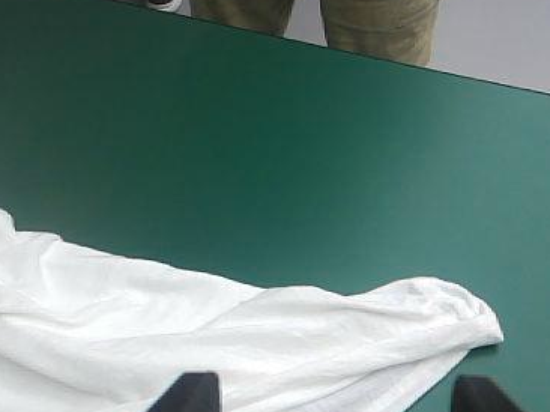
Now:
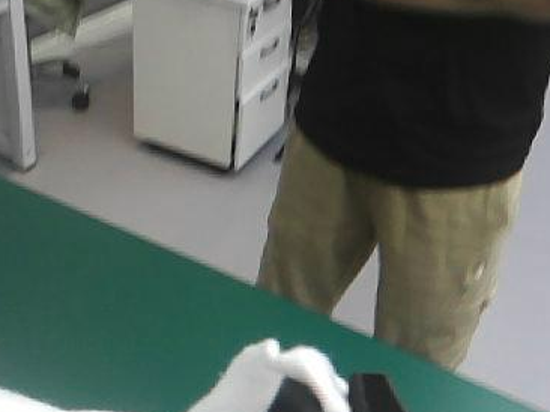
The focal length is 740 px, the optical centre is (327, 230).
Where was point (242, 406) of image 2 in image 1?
moved
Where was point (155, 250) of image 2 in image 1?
out of view
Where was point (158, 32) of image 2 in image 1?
out of view
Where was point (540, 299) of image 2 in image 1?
out of view
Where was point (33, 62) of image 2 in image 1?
out of view
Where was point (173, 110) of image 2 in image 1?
out of view
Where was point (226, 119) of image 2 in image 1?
out of view
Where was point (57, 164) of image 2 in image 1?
out of view
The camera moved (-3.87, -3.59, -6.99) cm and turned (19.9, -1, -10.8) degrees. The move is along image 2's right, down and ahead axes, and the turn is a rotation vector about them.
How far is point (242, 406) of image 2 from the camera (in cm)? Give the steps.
In image 1: it moved, so can't triangulate
Depth ≈ 12.8 cm
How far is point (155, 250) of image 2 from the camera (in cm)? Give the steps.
In image 1: out of view, so can't triangulate
Depth ≈ 91.6 cm
